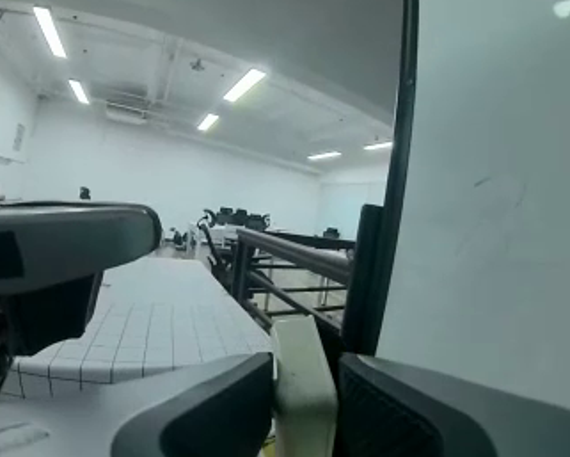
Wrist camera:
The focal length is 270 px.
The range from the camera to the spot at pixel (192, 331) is 76 cm.
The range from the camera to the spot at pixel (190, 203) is 549 cm.
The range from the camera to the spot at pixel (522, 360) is 11 cm.
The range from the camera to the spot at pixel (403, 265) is 20 cm.
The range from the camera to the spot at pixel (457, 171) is 16 cm.
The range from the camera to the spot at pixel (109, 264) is 11 cm.
